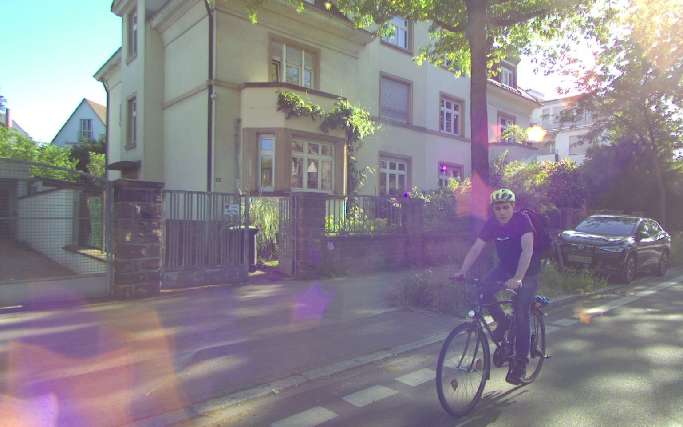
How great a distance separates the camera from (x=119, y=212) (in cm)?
709

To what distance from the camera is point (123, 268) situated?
23.0 feet

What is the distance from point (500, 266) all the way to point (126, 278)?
5.71m

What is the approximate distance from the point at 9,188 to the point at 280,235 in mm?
15848

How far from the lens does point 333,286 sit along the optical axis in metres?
8.24

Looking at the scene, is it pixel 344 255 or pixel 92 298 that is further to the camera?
pixel 344 255

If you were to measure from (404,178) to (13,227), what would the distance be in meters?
17.0

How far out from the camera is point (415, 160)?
19275mm

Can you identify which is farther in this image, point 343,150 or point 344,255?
point 343,150

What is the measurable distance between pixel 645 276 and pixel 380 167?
387 inches

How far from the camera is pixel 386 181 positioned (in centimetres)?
1833

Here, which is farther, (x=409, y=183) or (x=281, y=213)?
(x=409, y=183)

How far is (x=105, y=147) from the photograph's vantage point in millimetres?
22563

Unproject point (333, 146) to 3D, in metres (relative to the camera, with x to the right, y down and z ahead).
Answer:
(-0.26, -2.18, 14.91)

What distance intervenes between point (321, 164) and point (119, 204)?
37.7 feet

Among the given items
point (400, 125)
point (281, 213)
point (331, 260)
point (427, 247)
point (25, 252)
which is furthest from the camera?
point (400, 125)

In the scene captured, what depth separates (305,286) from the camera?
8260mm

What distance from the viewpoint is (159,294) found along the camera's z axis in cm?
734

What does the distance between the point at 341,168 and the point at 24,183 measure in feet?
44.0

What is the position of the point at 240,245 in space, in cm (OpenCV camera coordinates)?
(-192, 59, 852)

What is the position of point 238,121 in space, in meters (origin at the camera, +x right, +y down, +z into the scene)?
(-3.15, -2.74, 13.78)

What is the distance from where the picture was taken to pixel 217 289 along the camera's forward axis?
7796 mm

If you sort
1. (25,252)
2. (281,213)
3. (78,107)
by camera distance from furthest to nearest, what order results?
(78,107) > (25,252) > (281,213)
